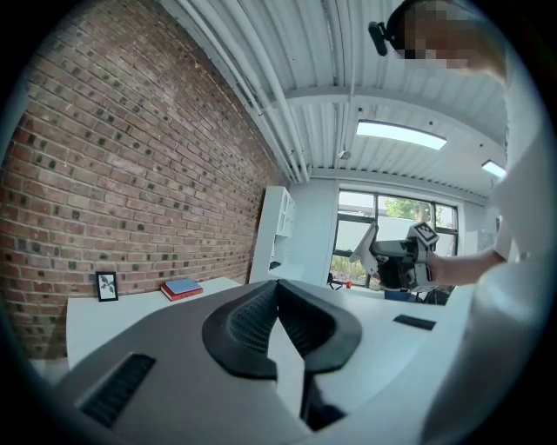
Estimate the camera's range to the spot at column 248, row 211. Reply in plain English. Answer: Looks like 1.582 metres.
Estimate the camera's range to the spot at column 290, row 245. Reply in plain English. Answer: Looks like 2.805 metres.
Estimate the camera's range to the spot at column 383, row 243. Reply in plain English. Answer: Looks like 0.250 metres.
